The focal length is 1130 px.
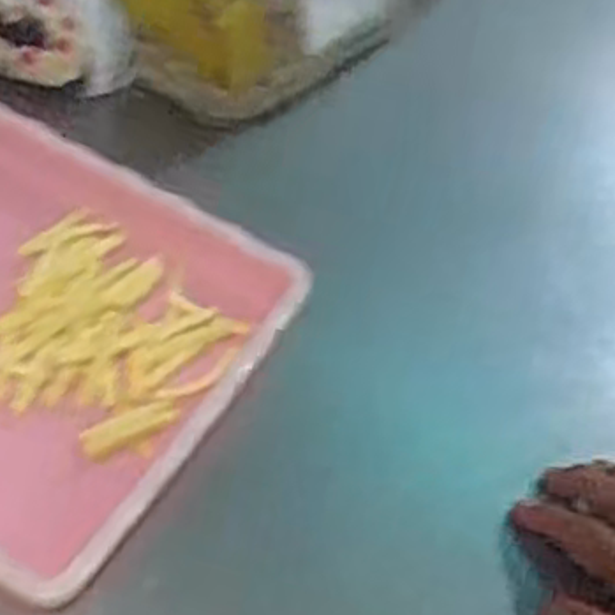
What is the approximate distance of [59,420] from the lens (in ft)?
2.155

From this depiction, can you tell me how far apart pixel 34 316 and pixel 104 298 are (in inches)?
1.82

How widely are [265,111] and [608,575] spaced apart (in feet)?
1.362

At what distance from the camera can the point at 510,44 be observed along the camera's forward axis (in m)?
0.983

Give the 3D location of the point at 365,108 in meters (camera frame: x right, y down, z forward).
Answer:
(0.041, -0.149, 0.895)

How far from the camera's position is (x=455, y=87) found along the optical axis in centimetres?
94.4

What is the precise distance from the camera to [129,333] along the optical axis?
27.23 inches

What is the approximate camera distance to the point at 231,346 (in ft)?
2.280

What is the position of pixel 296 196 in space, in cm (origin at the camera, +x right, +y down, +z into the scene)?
(-1.0, -8.4, 88.9)

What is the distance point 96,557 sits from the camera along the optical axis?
58.9cm

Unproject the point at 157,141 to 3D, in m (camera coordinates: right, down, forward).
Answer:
(-0.113, -0.123, 0.856)

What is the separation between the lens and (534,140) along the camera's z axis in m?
0.935

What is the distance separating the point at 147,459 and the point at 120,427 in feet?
0.083

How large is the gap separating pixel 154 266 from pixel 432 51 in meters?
0.340

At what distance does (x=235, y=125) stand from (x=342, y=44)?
0.391 ft

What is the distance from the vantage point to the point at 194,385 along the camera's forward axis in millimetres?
678

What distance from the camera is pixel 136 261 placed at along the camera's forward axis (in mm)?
732

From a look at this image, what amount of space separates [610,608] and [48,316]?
0.364 meters
